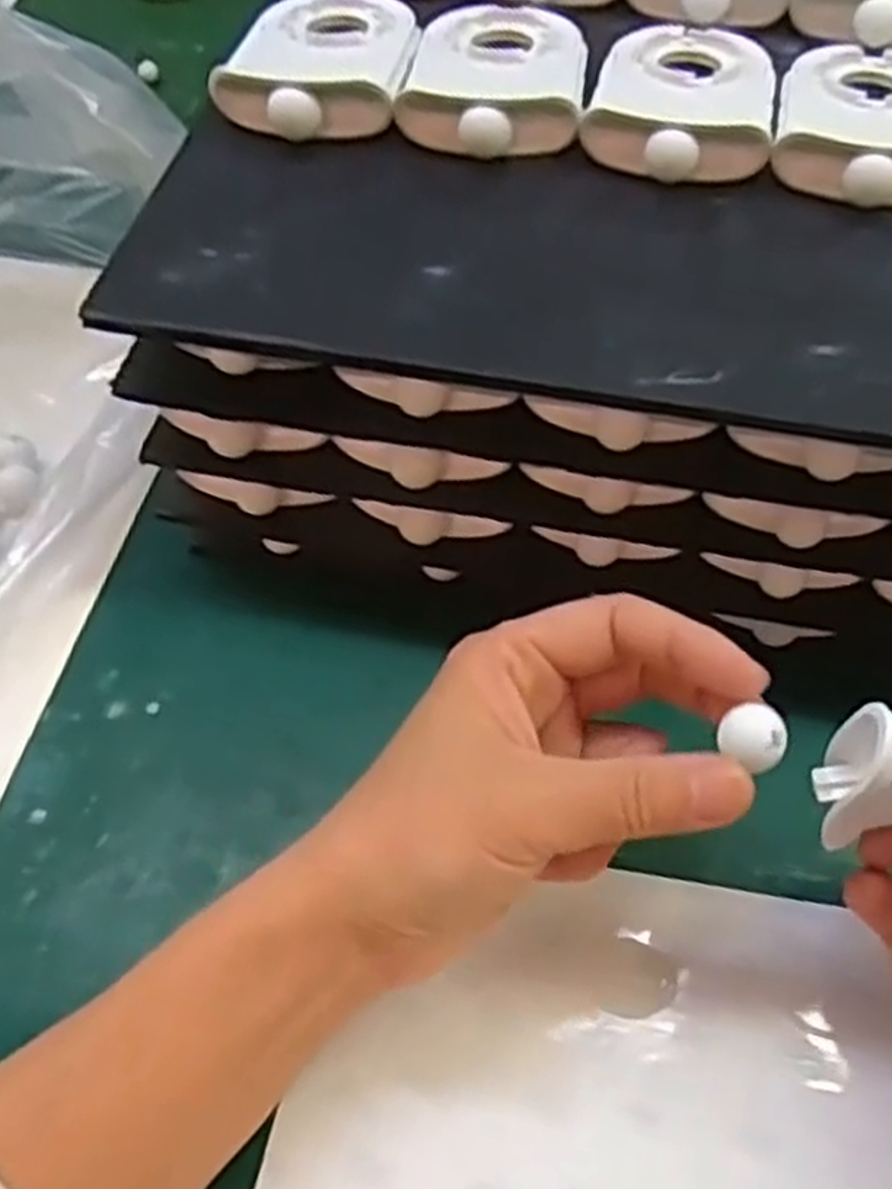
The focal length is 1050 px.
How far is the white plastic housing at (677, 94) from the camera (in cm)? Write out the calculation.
Edge pixels: (584, 112), (774, 111)
Physical size ≈ 6.2 cm
Size in the image = √((774 - 584)² + (112 - 111)²) = 190 px
Distance from the camera = focal length · physical size / size in the image = 1050 · 6.2 / 190 = 34.3 cm
